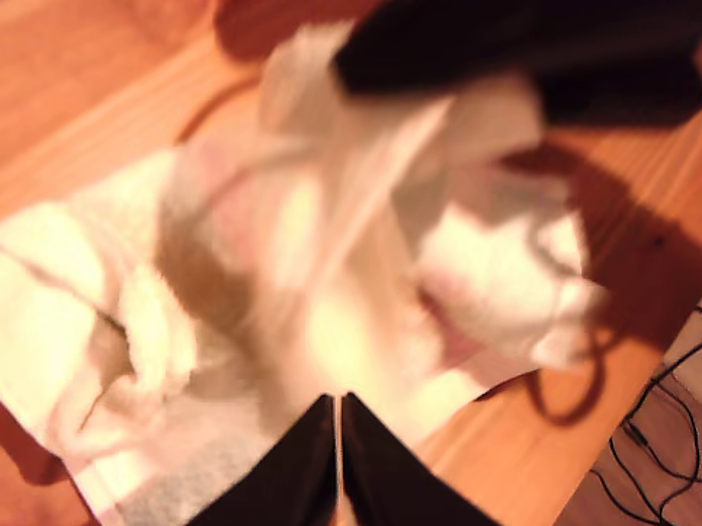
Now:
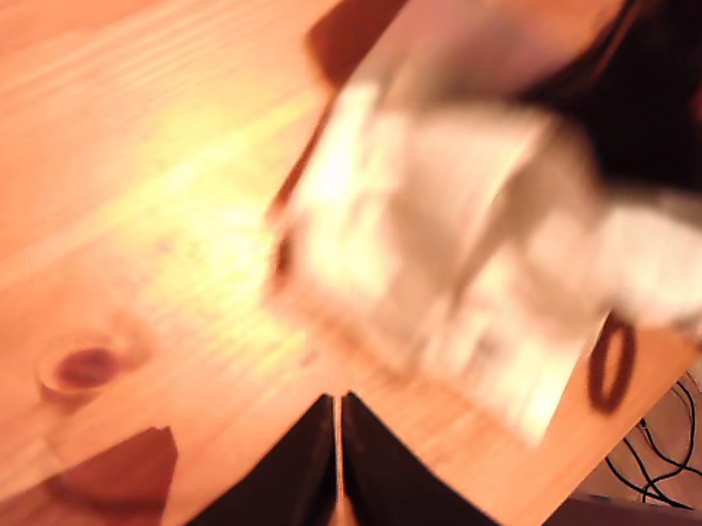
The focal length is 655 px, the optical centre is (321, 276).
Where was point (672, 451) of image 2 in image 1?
[679, 465]
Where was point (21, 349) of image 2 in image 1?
out of view
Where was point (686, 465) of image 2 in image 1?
[697, 477]
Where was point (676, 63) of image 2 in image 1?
moved
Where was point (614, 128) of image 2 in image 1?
moved
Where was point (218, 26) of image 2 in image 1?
[75, 171]
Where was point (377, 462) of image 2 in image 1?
on the gripper
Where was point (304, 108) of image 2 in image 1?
hidden
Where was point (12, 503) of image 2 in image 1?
out of view
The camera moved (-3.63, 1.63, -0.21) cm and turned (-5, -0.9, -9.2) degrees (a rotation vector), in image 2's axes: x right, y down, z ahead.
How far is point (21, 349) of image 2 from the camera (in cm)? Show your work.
Same point in image 1: out of view, so can't triangulate
Depth ~ 18.7 cm
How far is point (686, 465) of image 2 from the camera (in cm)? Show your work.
Same point in image 1: (697, 477)
Lens distortion: small
Without the rotation = (697, 477) rotated by (5, 0.9, 9.2) degrees = (669, 474)
Shift in x = 669 - 686 = -17 px
Pixels from centre = 669 - 321 = 348 px
Depth = (focal length * move right - pixels from centre * move ahead) / shift = (655 * (-3.63) - 348 * (-0.21)) / (-17) = (-2377.65 - (-73.08)) / (-17) = -2304.57 / (-17) = 135.6 cm
